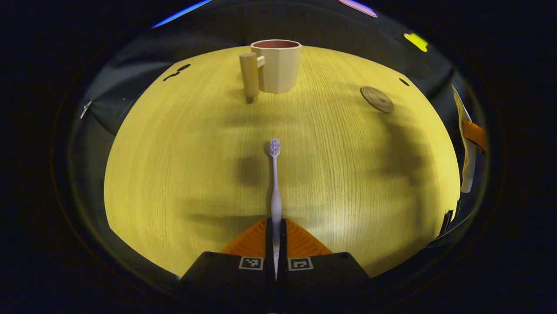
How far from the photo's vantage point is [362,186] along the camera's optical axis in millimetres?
157

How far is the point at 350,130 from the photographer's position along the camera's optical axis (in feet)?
0.61

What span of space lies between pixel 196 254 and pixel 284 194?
0.14 metres

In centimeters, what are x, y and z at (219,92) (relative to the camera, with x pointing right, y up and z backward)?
(-10.2, 14.1, -20.9)

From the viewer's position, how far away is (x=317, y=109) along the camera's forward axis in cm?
19.8

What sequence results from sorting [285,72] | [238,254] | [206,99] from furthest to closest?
[206,99]
[285,72]
[238,254]

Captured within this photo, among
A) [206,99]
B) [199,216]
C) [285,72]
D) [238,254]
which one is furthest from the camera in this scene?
[206,99]

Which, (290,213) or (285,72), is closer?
(290,213)

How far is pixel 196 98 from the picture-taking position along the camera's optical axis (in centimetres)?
20.5

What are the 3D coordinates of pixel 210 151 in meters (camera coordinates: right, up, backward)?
(-0.084, 0.017, -0.166)

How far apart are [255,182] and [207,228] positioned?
8.2cm

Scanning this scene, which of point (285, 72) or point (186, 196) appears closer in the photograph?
point (186, 196)

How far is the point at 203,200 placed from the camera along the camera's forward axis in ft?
0.47

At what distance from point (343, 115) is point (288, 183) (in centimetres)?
14.7

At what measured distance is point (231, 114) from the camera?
7.42 inches

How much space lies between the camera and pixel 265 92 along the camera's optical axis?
20.8 centimetres

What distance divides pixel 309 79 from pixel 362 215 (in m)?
0.27

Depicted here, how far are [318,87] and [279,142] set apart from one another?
154 millimetres

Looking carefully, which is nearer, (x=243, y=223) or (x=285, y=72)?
(x=243, y=223)

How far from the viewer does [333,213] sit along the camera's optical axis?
0.472 ft

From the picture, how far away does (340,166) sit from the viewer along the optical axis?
16.5 cm

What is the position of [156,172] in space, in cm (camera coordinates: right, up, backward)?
(-17.4, -1.4, -15.1)

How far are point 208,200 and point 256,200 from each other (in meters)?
0.06
